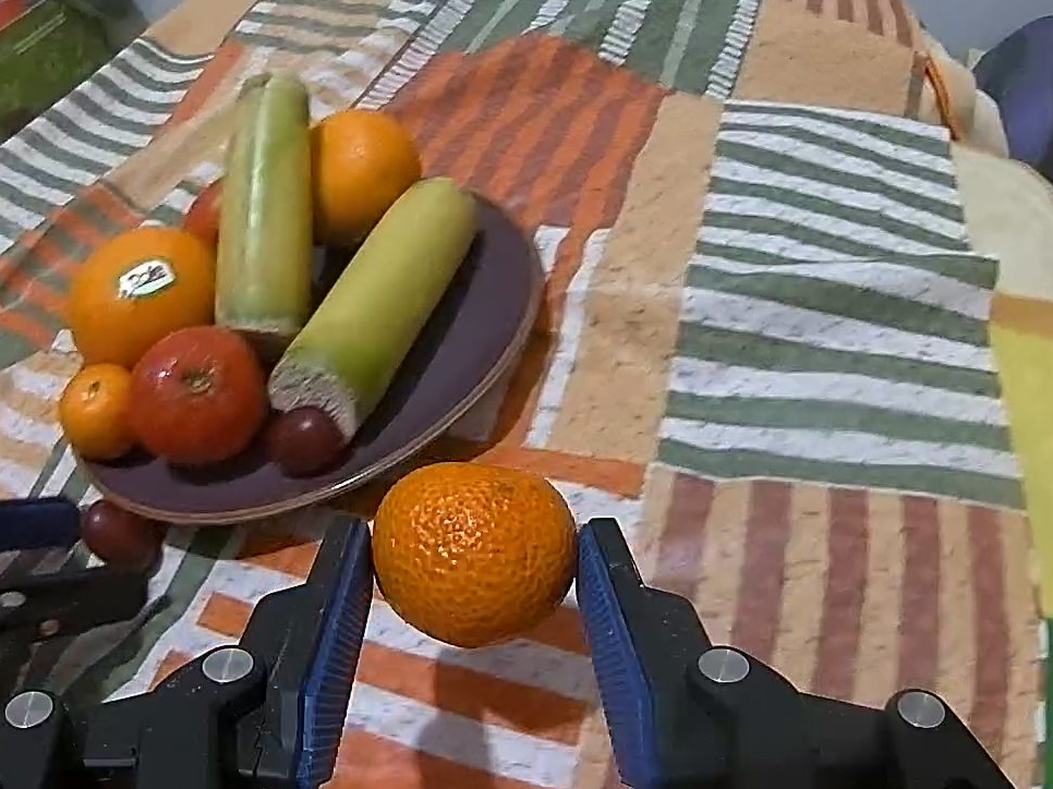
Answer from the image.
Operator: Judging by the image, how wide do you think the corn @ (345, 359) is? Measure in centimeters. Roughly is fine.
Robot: around 3 centimeters
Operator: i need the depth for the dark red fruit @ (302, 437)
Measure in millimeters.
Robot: around 191 millimeters
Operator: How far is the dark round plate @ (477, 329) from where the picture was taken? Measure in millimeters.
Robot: around 225 millimeters
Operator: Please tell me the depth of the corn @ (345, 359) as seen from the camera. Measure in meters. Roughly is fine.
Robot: around 0.20 meters
